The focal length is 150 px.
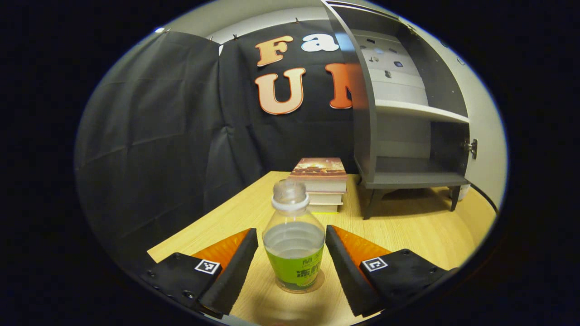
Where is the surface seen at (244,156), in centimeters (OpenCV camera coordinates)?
(-29.0, -6.3, 87.4)

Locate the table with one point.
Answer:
[408,226]

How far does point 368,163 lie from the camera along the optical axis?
272mm

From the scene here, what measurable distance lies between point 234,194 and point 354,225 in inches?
28.99

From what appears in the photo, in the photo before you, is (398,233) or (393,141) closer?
(398,233)

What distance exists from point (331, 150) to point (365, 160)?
1.443 feet

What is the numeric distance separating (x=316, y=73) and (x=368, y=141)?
0.592 m

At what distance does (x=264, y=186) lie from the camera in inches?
23.40

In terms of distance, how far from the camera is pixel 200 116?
63.1 cm

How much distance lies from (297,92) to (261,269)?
818mm

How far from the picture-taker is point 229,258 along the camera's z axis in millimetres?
80

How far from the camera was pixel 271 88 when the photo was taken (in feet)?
2.330

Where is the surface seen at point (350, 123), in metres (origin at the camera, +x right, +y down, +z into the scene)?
(0.295, -0.236, 0.646)

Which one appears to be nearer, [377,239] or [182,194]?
[377,239]

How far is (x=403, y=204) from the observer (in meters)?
0.329

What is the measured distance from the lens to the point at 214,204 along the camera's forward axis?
70.4 cm

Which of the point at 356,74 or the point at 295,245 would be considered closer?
the point at 295,245

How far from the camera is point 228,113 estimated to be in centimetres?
77.6
